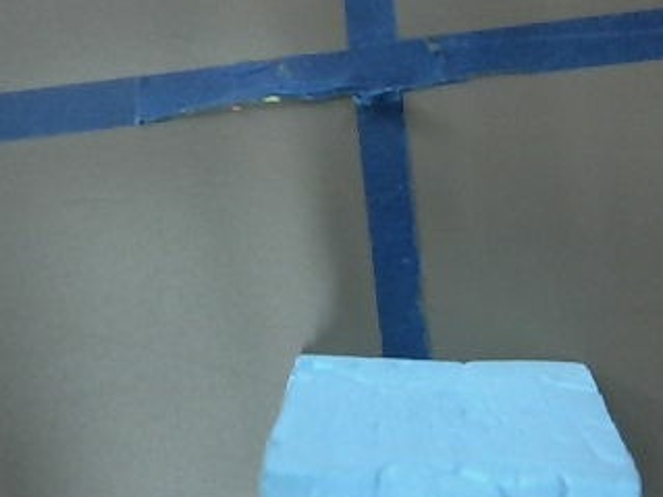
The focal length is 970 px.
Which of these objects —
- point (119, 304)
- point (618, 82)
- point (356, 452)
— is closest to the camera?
point (356, 452)

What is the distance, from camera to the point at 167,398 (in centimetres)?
21.1

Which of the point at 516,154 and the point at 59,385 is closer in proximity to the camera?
the point at 516,154

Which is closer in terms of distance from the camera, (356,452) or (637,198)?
(356,452)

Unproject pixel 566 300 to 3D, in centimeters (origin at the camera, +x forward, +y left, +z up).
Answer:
(19.7, -4.8, -1.1)

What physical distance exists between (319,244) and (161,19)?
0.183ft

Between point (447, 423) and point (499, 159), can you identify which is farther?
point (499, 159)

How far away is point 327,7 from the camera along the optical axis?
19.1 cm

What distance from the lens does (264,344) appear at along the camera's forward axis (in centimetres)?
20.6

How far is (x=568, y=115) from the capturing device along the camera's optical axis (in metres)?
0.190

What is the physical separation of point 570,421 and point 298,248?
0.219 ft

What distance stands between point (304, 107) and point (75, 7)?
51 mm

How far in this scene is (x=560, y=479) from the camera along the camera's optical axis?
144mm

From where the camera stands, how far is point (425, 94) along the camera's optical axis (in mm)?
192

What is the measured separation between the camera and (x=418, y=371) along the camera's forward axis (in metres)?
0.192

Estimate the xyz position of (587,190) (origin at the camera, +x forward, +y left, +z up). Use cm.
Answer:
(19.2, -5.2, 1.2)

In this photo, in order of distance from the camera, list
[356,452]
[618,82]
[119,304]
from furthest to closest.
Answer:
[119,304]
[618,82]
[356,452]

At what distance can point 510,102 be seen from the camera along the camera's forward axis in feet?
0.625

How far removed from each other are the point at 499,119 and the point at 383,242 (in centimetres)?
3.4

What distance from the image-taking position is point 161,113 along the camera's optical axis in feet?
0.653

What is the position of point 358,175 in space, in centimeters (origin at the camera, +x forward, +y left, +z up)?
(19.7, -0.6, 1.5)

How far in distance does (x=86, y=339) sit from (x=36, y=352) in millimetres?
11

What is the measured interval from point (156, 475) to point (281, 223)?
0.062 meters
